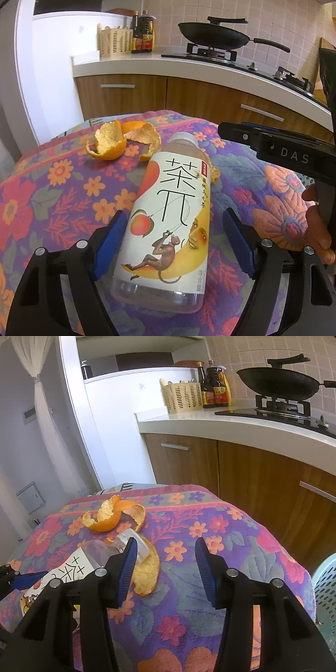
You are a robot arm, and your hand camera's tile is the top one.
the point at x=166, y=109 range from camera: 495 millimetres
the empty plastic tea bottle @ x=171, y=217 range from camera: 100 millimetres
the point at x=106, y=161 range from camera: 225 millimetres
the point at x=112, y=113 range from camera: 571 millimetres
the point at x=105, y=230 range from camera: 87 millimetres
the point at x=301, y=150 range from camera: 73 millimetres
